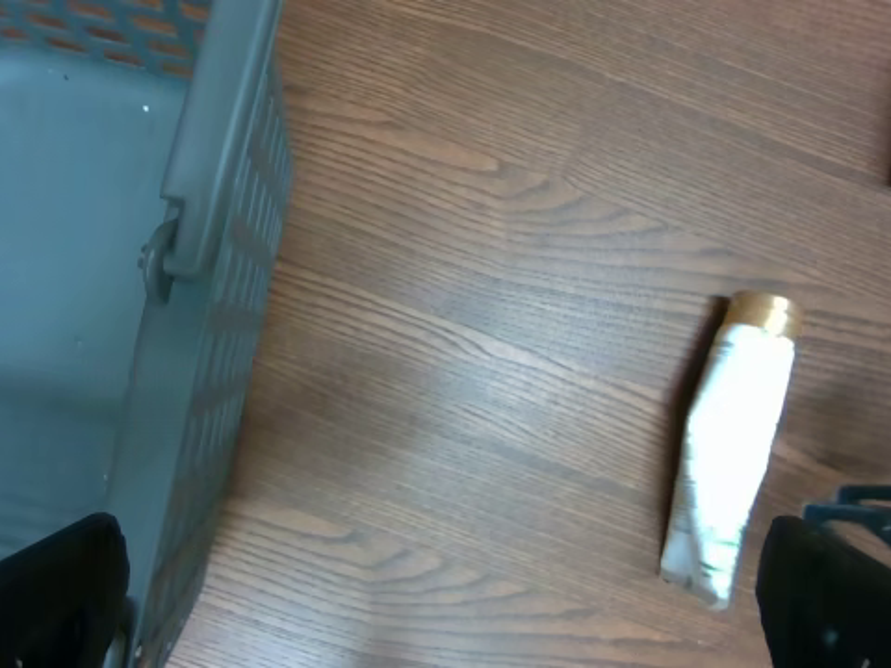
Let me know the length of the tube at (737,401).
(1) 216 mm (2) 128 mm
Answer: 1
How much distance separates the camera from the tube at (737,401)?
(1) 409 mm (2) 280 mm
Answer: 1
